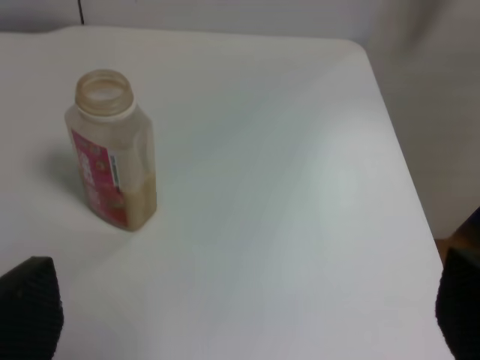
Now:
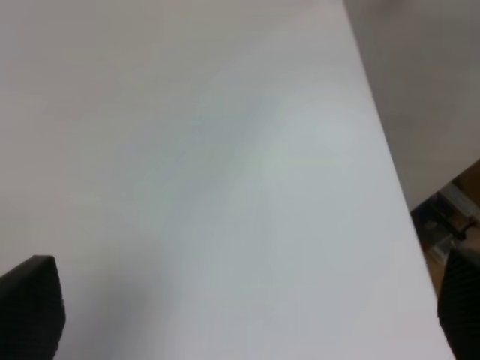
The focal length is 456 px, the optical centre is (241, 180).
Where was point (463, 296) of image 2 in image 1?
on the gripper
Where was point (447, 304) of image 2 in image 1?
on the gripper
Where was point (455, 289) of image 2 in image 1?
on the gripper
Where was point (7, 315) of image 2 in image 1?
on the gripper
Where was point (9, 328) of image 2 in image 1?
on the gripper
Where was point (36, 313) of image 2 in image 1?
on the gripper
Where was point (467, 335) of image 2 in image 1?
on the gripper
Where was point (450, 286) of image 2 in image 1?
on the gripper
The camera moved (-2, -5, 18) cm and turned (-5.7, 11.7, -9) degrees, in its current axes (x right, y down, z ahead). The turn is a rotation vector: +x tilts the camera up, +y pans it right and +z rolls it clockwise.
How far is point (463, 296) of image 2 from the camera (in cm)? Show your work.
In image 1: it moves with the camera, so can't triangulate
Depth ≈ 11.2 cm
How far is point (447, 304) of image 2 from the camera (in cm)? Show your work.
In image 1: it moves with the camera, so can't triangulate
Depth ≈ 11.9 cm
